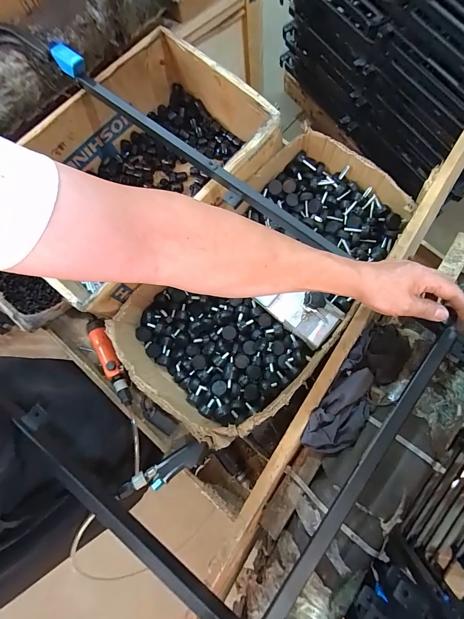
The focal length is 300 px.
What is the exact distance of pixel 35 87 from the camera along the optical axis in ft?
2.26

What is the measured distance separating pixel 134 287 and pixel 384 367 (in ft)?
1.46

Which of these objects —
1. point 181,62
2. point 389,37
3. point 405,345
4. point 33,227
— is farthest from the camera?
point 389,37

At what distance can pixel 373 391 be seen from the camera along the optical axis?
18.50 inches

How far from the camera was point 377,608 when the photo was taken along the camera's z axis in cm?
32.4

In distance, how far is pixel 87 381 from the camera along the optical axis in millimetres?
692

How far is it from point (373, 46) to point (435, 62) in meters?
0.22

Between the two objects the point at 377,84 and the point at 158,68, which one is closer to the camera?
the point at 158,68

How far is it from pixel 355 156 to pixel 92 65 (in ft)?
2.15

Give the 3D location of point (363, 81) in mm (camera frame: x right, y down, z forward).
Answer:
(481, -830, 1012)

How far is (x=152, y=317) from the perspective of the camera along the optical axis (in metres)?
0.64

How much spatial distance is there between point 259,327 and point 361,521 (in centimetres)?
35.2

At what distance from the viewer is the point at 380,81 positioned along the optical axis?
95.9 cm

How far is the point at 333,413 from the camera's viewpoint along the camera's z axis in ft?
1.45

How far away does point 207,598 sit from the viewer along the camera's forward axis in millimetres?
391

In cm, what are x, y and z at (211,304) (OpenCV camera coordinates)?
(-3.6, -1.2, 64.1)

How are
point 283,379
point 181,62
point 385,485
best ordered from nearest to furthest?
point 385,485, point 283,379, point 181,62

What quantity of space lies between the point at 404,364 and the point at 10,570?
0.63 m

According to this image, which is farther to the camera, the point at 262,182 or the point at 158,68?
the point at 158,68

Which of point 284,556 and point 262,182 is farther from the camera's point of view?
point 262,182

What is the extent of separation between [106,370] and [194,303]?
0.24 meters

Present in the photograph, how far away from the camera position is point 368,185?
59.2cm

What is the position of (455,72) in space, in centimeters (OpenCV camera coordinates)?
(63.1, -66.7, 75.0)
